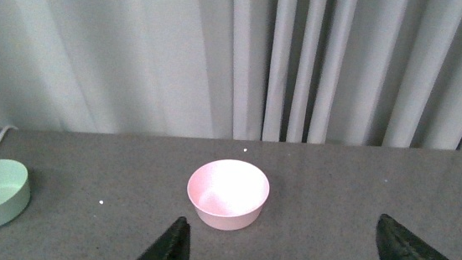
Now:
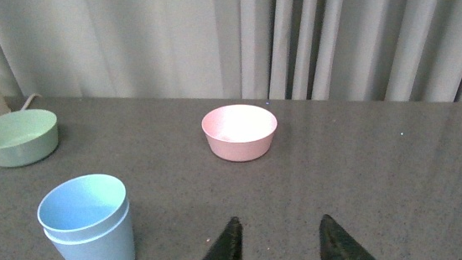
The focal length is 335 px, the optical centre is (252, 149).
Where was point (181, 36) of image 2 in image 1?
[168, 74]
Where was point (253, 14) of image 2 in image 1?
[247, 57]
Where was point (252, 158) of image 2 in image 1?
[241, 226]
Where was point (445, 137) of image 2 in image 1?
[447, 199]
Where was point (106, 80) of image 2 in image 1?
[86, 114]
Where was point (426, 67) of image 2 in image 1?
[429, 113]
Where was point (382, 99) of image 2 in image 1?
[382, 141]
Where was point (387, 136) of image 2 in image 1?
[386, 195]
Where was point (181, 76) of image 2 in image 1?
[168, 114]
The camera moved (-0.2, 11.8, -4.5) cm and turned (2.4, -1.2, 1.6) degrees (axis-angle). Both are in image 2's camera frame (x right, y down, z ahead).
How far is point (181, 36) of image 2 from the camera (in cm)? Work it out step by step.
In image 1: (168, 74)
Lens distortion: small
With the camera's turn undone = (168, 74) rotated by (-2.4, 1.2, -1.6) degrees = (174, 91)
Parallax in y = 91 - 36 = 55 px
Pixels from centre = 91 - 149 = -58 px
Depth = (focal length × move down - pixels from centre × move ahead) / parallax = (335 × 11.8 - (-58) × (-4.5)) / 55 = (3953 - 261) / 55 = 3692 / 55 = 67.1 cm
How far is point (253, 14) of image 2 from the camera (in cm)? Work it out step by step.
In image 1: (247, 57)
Lens distortion: small
With the camera's turn undone = (247, 57) rotated by (-2.4, 1.2, -1.6) degrees = (252, 72)
Parallax in y = 72 - 14 = 58 px
Pixels from centre = 72 - 149 = -77 px
Depth = (focal length × move down - pixels from centre × move ahead) / parallax = (335 × 11.8 - (-77) × (-4.5)) / 58 = (3953 - 346.5) / 58 = 3606.5 / 58 = 62.2 cm
